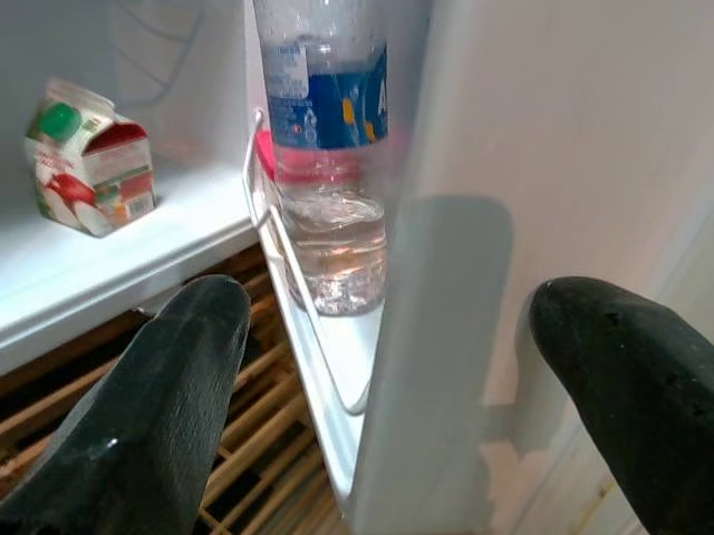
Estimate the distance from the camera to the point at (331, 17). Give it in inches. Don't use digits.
eight inches

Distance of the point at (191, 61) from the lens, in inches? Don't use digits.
nineteen inches

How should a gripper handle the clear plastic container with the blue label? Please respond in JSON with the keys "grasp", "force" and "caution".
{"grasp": "around the sides of the body", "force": "gentle but firm", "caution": "lift it clear of the wire rail and keep it upright, as it contains liquid"}

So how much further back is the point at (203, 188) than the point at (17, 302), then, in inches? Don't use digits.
seven inches

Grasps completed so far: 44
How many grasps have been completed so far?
44 grasps

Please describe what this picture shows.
The picture shows two dark gripper fingers in front of an open refrigerator, with a small drink carton on the shelf inside and a partly filled plastic bottle in the door rack.

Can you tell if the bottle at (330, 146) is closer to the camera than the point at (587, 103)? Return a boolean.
false

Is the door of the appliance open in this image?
Yes, it is open.

